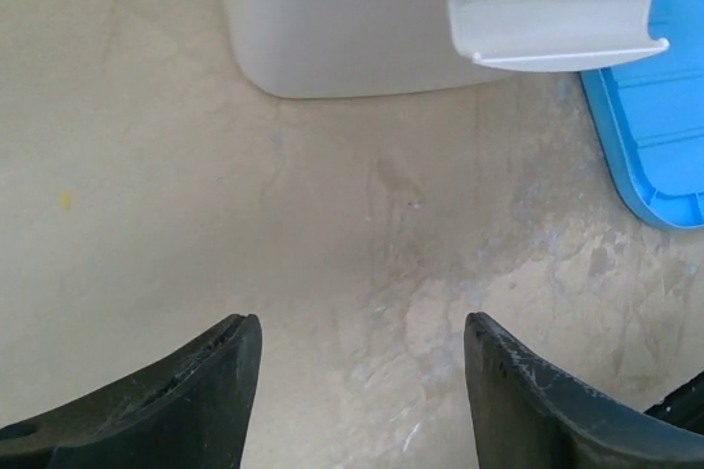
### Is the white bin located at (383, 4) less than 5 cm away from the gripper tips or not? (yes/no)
No

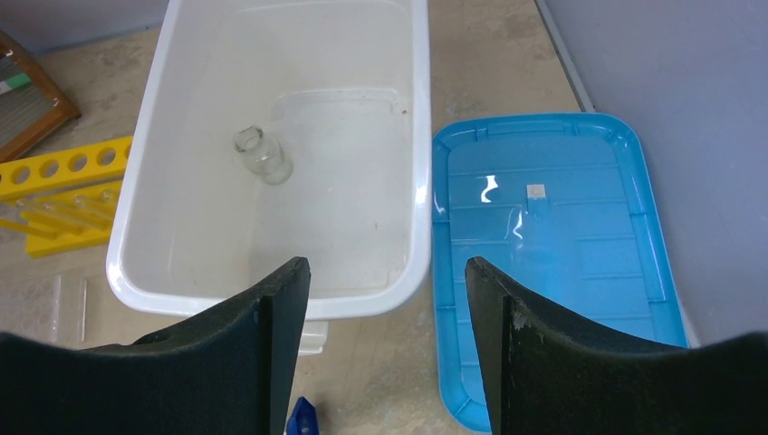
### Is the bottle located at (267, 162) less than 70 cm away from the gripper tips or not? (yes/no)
Yes

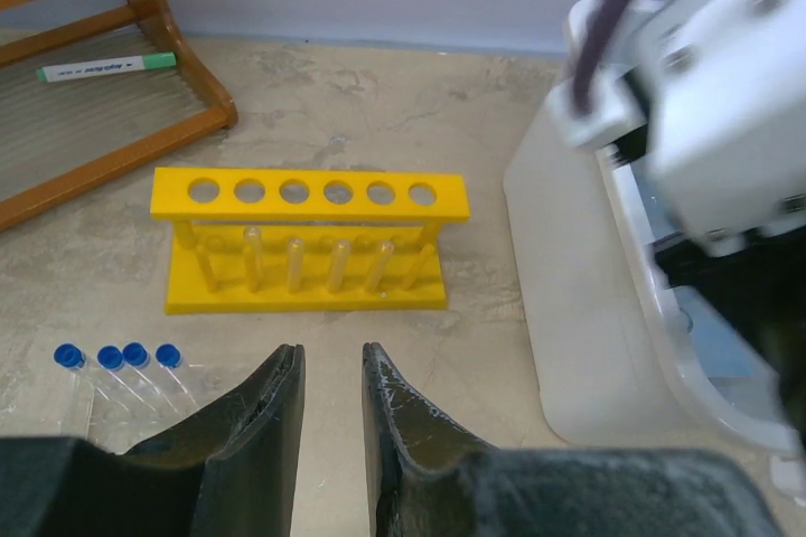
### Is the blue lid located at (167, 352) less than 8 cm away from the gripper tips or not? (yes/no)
No

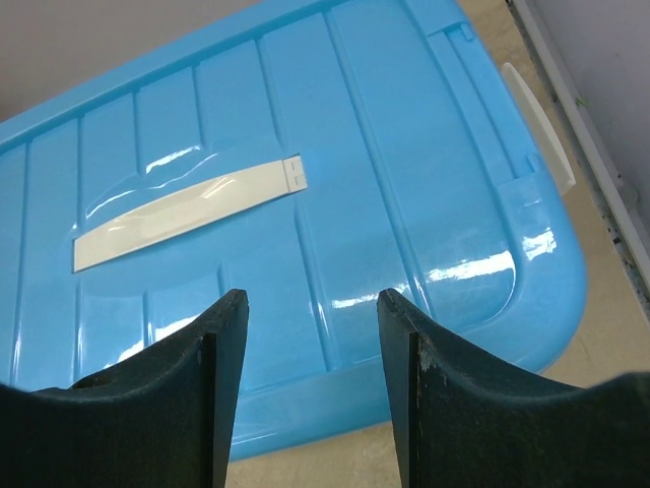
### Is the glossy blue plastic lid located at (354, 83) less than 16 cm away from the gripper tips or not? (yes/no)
Yes

